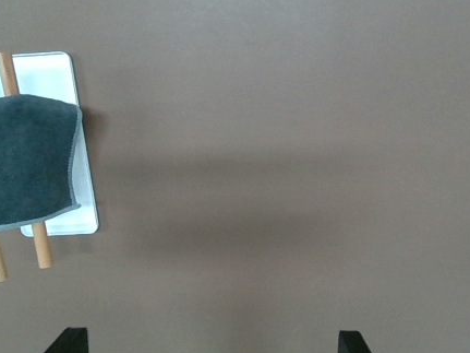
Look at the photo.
[request] Vertically, in the tool's frame, how far is it from the tool tip's line to the cloth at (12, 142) in cm? Positive means up.
[reply] 7.4
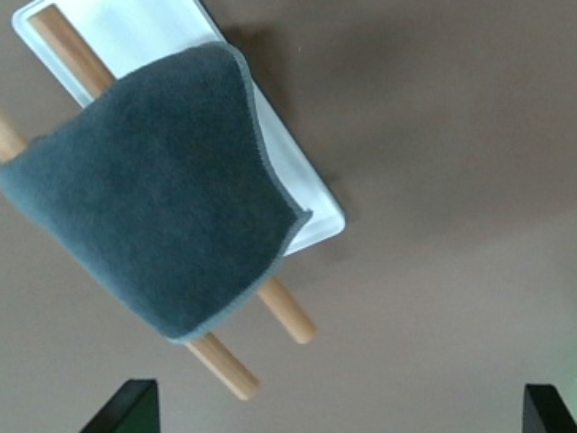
[request] Vertically, in the tool's frame, how far is it from the tool tip's line to the white tray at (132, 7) in cm? Positive means up.
[reply] 13.8
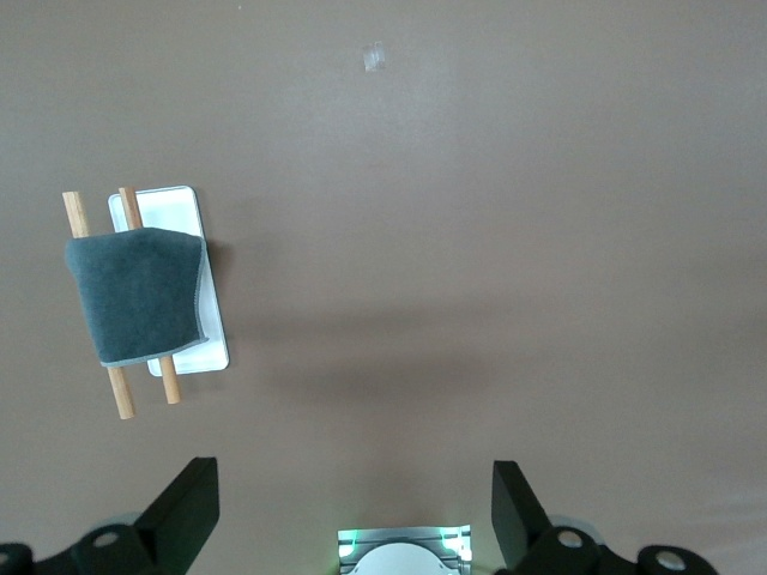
[request] Vertically, in the tool's frame, how far is it from the tool tip's line to the cloth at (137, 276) in cm? Use signs: + is up.
[reply] 5.1
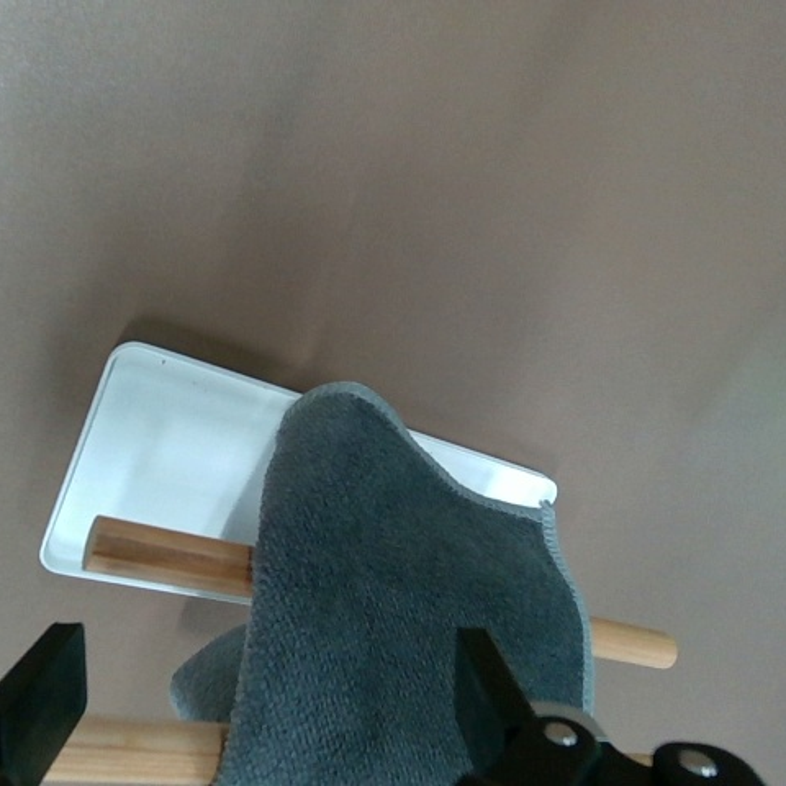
[request] Vertically, in the tool's frame, how far is it from the tool tip's line to the white tray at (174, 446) in cm? Use signs: + is up.
[reply] 3.3
